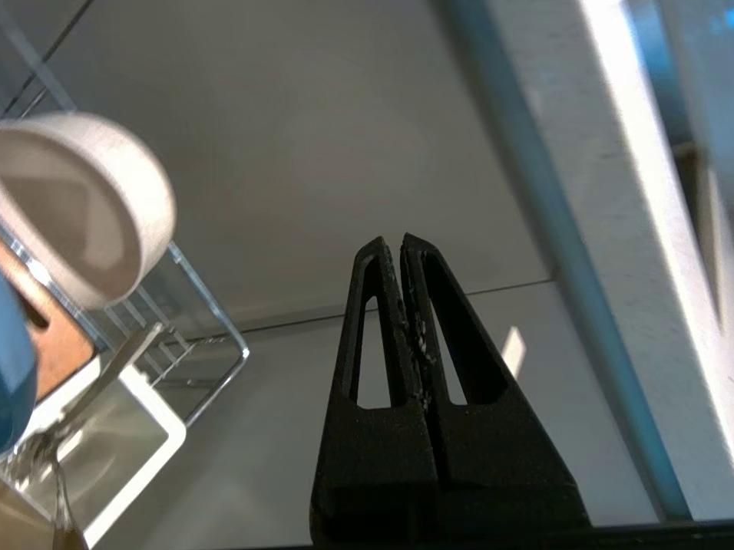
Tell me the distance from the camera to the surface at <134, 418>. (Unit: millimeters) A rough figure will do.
Around 313 millimetres.
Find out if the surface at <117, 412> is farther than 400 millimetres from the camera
No.
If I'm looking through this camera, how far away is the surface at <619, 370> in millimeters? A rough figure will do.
Around 338 millimetres.
